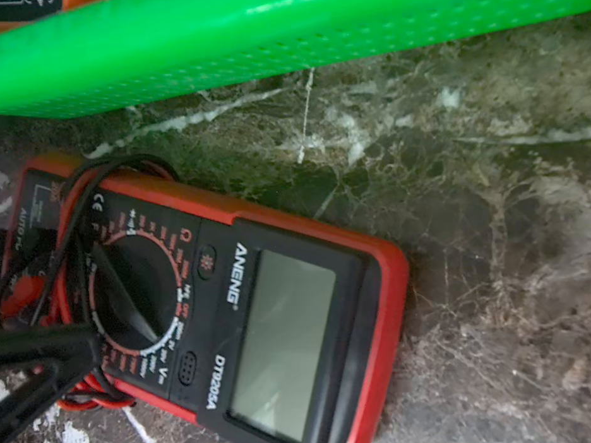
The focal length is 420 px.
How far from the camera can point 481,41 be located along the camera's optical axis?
0.16 m

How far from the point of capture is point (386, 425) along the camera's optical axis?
0.17 meters

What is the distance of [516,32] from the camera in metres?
0.15

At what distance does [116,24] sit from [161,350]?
0.12m

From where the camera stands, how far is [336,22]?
3.38 inches

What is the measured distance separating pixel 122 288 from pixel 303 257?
0.268 feet

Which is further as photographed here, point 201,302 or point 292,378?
point 201,302

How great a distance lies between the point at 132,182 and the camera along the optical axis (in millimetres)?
202

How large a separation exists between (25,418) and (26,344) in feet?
0.08

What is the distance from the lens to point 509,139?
0.488 ft

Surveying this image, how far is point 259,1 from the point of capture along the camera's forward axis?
0.09 meters

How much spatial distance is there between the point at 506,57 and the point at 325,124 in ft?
0.26

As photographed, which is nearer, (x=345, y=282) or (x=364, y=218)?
(x=345, y=282)

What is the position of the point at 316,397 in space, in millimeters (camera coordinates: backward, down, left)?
(-146, 57, -8)

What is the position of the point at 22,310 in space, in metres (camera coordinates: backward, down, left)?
(-0.229, 0.040, 0.118)

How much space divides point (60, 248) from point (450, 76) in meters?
0.17

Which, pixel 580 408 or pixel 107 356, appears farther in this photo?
pixel 107 356

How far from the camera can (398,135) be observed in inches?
6.83

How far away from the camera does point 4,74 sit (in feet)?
0.43

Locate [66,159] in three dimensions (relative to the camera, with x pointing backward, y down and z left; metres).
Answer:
(-0.240, -0.025, 0.102)

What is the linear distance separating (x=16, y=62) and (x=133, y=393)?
0.12 metres

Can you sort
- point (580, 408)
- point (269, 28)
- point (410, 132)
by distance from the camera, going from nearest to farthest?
point (269, 28) < point (580, 408) < point (410, 132)

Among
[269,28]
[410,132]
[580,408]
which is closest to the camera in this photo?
[269,28]
